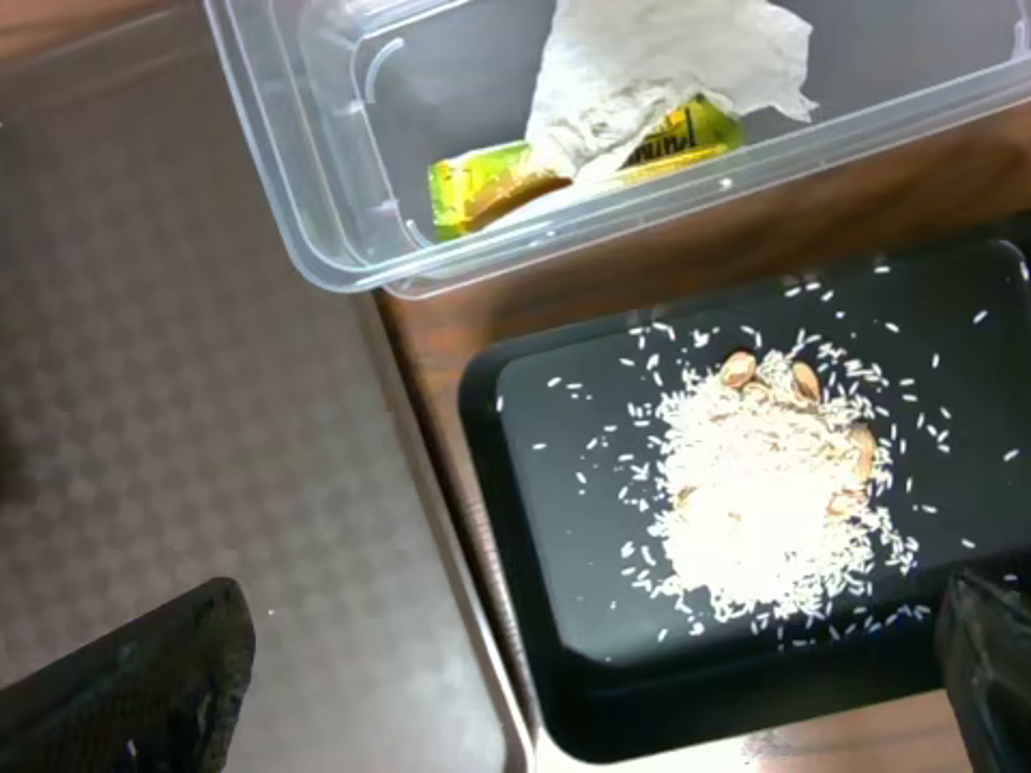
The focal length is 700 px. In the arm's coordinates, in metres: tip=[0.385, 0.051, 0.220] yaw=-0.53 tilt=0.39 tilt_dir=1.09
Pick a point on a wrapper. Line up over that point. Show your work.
Wrapper: pixel (501, 183)
Going straight down, the gripper lands at: (591, 439)
Offset right in the picture ~ -0.038 m
Offset up in the picture ~ 0.111 m
Picture right, in the arm's axes = (cos(yaw), sin(yaw)) = (cos(-0.53), sin(-0.53)) = (0.863, -0.506)
Picture up, in the arm's axes = (-sin(yaw), cos(yaw)) = (0.506, 0.863)
Move = offset right * picture right + offset up * picture up = -0.038 * (0.863, -0.506) + 0.111 * (0.506, 0.863) = (0.023, 0.115) m
New position = tip + move = (0.385, 0.051) + (0.023, 0.115) = (0.408, 0.166) m
Distance to move = sqrt(0.023**2 + 0.115**2) = 0.117 m
Lined up before the move (within 0.02 m)? 0.117 >= 0.02, so no
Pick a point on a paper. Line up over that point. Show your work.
Paper: pixel (649, 78)
Going straight down, the gripper lands at: (591, 439)
Offset right in the picture ~ 0.023 m
Offset up in the picture ~ 0.153 m
Picture right, in the arm's axes = (cos(yaw), sin(yaw)) = (cos(-0.53), sin(-0.53)) = (0.863, -0.506)
Picture up, in the arm's axes = (-sin(yaw), cos(yaw)) = (0.506, 0.863)
Move = offset right * picture right + offset up * picture up = 0.023 * (0.863, -0.506) + 0.153 * (0.506, 0.863) = (0.097, 0.120) m
New position = tip + move = (0.385, 0.051) + (0.097, 0.120) = (0.482, 0.171) m
Distance to move = sqrt(0.097**2 + 0.120**2) = 0.154 m
Lined up before the move (within 0.02 m)? 0.154 >= 0.02, so no
